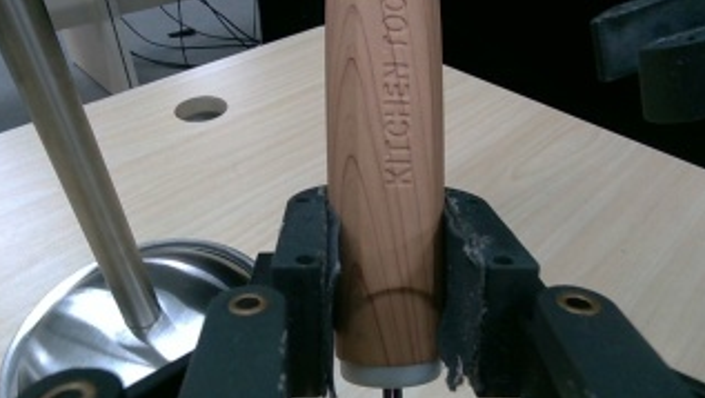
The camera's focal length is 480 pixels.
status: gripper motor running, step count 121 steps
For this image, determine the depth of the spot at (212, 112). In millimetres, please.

Somewhere near 455 millimeters.

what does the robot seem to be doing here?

holding a kitchen tool by its handle

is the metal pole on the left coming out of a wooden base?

no, the base it stands on is shiny metal, not wood.

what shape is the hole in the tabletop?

the hole in the tabletop is round.

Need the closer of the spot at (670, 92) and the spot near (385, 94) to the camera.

The nearer one is the spot near (385, 94).

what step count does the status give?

the status gives a step count of 121 steps.

